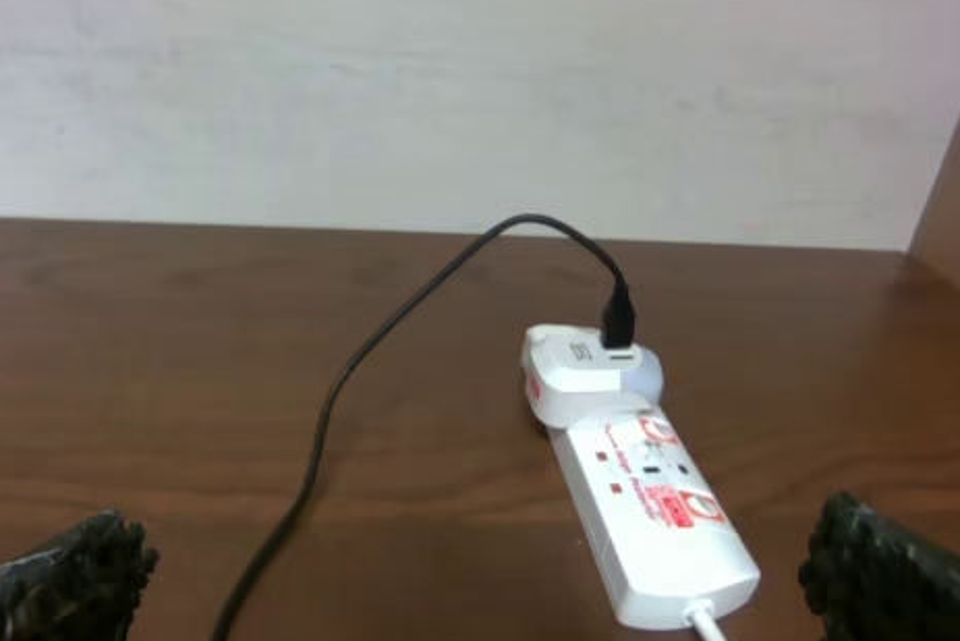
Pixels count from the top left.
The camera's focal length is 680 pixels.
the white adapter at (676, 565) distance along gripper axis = 14.3 cm
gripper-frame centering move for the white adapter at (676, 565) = right by 9.2 cm, down by 13.9 cm
